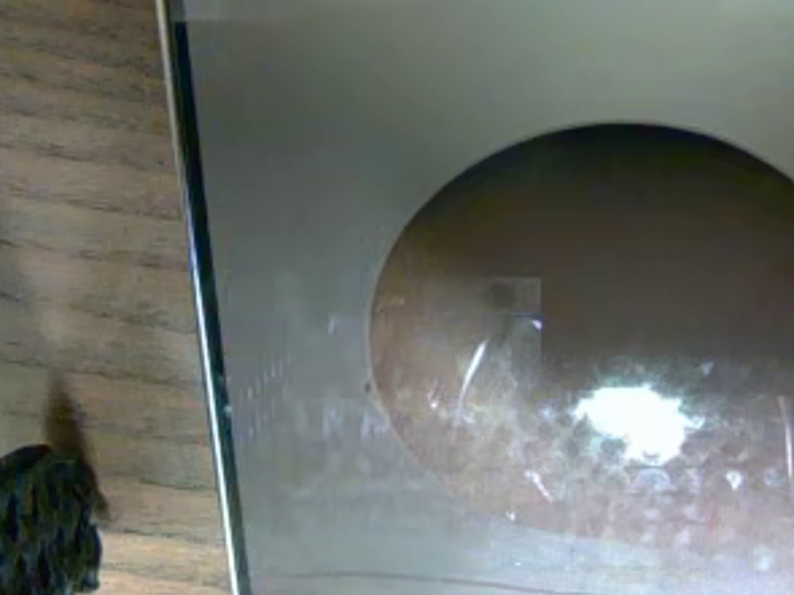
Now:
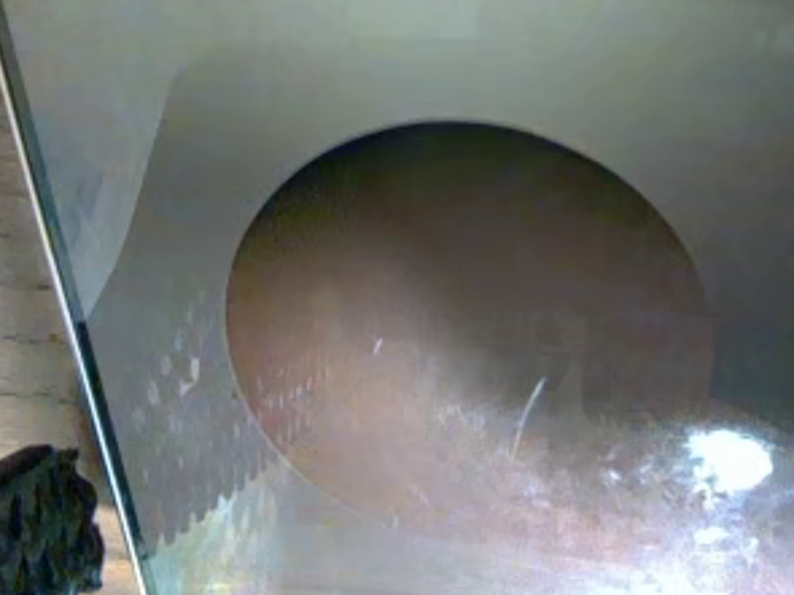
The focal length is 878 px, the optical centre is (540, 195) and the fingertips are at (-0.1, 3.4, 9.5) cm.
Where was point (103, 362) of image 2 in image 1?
[228, 341]
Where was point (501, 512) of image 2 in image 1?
[621, 509]
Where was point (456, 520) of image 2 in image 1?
[574, 515]
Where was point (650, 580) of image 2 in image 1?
[756, 576]
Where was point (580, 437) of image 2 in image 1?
[714, 438]
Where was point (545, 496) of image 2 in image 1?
[668, 494]
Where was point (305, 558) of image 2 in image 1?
[412, 546]
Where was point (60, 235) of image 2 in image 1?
[204, 210]
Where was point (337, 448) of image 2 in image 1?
[465, 439]
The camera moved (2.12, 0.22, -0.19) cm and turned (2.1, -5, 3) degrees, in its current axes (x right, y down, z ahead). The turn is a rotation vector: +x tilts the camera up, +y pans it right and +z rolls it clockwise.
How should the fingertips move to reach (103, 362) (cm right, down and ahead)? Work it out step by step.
In image 1: (228, 341)
Lens distortion: small
Without the rotation = (228, 341) rotated by (-2.1, 5, -3) degrees = (319, 384)
Shift in x = 319 - 103 = 216 px
Pixels from centre = 319 - 540 = -221 px
Depth = (focal length × move right - pixels from centre × move ahead) / shift = (878 × 2.12 - (-221) × (-0.19)) / 216 = (1861.36 - 41.99) / 216 = 1819.37 / 216 = 8.4 cm
Right of the camera = (x - centre x) × depth / focal length = (103 - 540) × 8.4 / 878 = -4.2 cm
Down from the camera = (y - centre y) × depth / focal length = (362 - 195) × 8.4 / 878 = 1.6 cm
Offset = (right, down, depth) - fingertips = (-4.2, 1.6, 8.4) - (-0.1, 3.4, 9.5) = (-4.1, -1.8, -1.1) cm
Is that point where the fingertips would close? no
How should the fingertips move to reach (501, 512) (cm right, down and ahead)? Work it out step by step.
In image 1: (621, 509)
Lens distortion: small
Without the rotation = (621, 509) rotated by (-2.1, 5, -3) degrees = (718, 543)
Shift in x = 718 - 501 = 217 px
Pixels from centre = 718 - 540 = 178 px
Depth = (focal length × move right - pixels from centre × move ahead) / shift = (878 × 2.12 - 178 × (-0.19)) / 217 = (1861.36 - (-33.82)) / 217 = 1895.18 / 217 = 8.7 cm
Right of the camera = (x - centre x) × depth / focal length = (501 - 540) × 8.7 / 878 = -0.4 cm
Down from the camera = (y - centre y) × depth / focal length = (512 - 195) × 8.7 / 878 = 3.1 cm
Offset = (right, down, depth) - fingertips = (-0.4, 3.1, 8.7) - (-0.1, 3.4, 9.5) = (-0.3, -0.3, -0.8) cm
Is that point where the fingertips would close? yes
